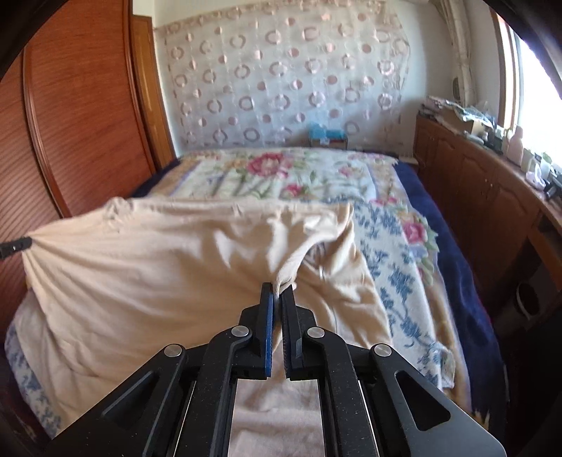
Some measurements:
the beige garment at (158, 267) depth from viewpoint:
9 inches
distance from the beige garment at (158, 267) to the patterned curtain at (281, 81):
74 inches
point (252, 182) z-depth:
38 inches
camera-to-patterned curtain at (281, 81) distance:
60 inches
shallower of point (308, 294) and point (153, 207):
point (308, 294)
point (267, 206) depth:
11 inches
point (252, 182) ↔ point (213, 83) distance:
54 inches
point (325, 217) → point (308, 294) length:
4 inches
